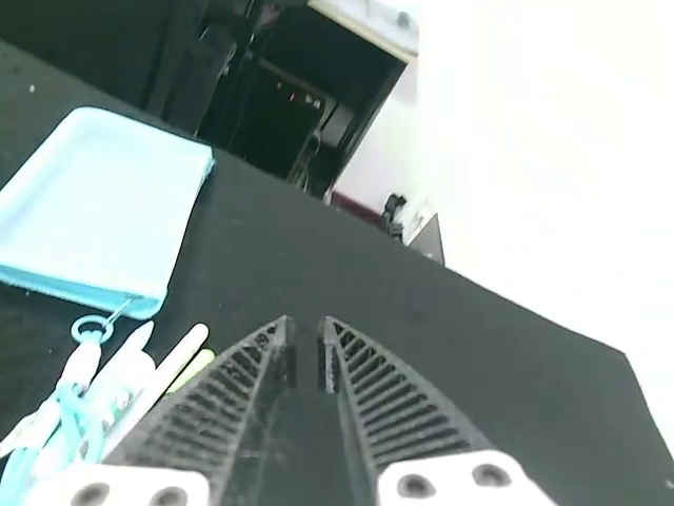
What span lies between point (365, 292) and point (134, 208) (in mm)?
210

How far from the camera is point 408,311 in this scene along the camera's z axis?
1.460 feet

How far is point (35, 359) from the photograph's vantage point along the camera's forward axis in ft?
0.88

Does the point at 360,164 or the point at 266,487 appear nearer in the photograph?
the point at 266,487

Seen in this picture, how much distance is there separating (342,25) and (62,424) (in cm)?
123.6

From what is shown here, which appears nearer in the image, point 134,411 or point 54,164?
point 134,411

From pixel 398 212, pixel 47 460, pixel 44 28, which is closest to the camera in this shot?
pixel 47 460

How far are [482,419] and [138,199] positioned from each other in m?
0.33

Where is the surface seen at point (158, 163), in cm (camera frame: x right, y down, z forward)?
(-15.3, -7.6, 42.8)

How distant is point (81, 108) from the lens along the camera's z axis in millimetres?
443

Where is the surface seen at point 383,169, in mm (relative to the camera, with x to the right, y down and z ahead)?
(194, -287, 1709)

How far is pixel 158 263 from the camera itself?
0.35 m

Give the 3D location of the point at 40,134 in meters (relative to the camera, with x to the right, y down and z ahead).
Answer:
(-0.238, -0.095, 0.395)

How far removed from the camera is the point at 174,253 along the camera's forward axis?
36.3 cm

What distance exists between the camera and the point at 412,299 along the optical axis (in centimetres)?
46.1

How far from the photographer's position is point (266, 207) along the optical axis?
0.46 meters

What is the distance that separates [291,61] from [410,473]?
54.38 inches

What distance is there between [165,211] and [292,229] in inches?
4.66

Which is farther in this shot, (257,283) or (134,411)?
(257,283)

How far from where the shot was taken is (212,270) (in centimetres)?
37.4

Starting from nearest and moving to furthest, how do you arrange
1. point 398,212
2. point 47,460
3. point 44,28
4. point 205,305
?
point 47,460 < point 205,305 < point 44,28 < point 398,212

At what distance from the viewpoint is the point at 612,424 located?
46.1 centimetres
